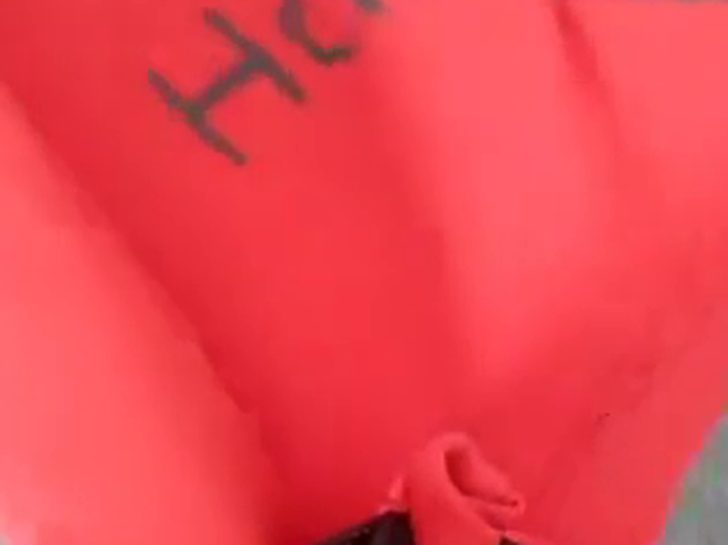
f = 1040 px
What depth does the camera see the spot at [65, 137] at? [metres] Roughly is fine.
0.17 metres
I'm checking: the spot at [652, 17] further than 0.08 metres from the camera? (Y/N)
Y
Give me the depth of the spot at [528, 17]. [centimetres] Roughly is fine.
16 centimetres
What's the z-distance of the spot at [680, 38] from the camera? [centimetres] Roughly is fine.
16 centimetres
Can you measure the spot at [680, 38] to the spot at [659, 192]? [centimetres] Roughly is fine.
2 centimetres
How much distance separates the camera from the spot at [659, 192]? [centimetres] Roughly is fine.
16 centimetres
